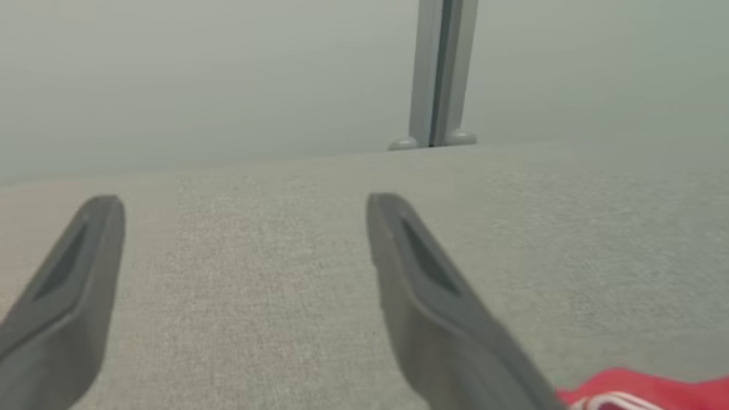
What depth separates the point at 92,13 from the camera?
1.875 feet

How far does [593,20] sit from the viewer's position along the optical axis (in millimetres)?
745

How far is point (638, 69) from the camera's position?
795mm

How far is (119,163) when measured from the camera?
65.5 cm

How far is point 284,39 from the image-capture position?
647mm

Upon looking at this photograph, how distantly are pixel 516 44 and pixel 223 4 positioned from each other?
1.119 feet

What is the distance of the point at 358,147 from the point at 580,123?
0.284m

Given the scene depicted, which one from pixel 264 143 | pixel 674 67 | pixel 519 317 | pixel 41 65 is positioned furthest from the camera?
pixel 674 67

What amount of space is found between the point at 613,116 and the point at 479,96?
0.611 ft

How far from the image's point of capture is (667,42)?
0.787 m

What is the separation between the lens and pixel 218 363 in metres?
0.245

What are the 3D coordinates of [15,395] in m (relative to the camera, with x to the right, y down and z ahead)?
(-0.037, 0.021, 0.060)

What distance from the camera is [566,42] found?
0.750 meters

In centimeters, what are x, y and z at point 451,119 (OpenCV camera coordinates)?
(10.3, -10.4, 75.8)

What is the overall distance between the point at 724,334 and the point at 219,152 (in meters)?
0.520

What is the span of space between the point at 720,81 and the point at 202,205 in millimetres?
740

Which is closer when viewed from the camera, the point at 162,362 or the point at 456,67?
the point at 162,362

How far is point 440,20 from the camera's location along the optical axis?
692 millimetres

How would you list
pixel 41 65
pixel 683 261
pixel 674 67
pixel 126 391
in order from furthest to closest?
pixel 674 67 > pixel 41 65 > pixel 683 261 > pixel 126 391

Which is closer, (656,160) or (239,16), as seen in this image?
(656,160)

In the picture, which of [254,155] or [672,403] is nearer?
[672,403]

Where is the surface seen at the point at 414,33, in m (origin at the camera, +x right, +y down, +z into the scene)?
(0.055, -0.192, 0.689)

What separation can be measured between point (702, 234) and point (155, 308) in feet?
0.950
